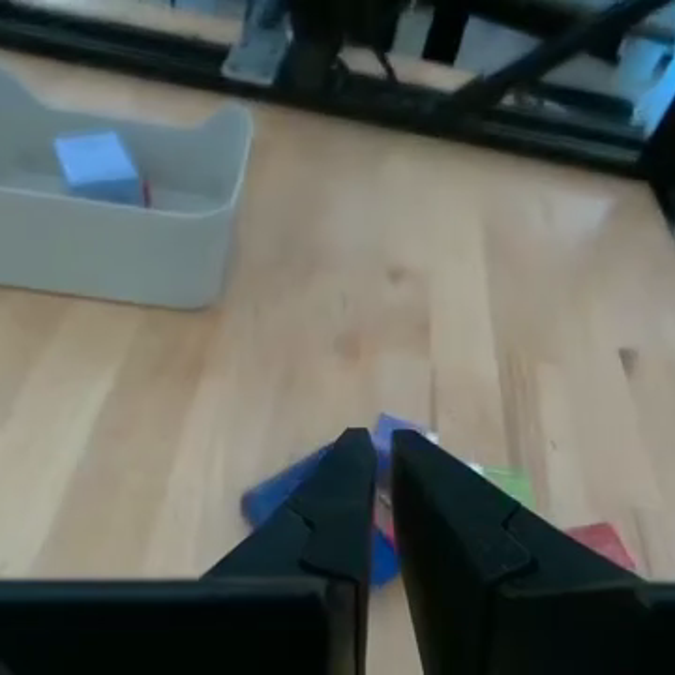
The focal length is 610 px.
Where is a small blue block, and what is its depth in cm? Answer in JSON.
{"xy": [100, 171], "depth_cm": 39.0}
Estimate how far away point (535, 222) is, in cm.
52.9
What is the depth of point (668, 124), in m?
0.567
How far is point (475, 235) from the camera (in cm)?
50.2
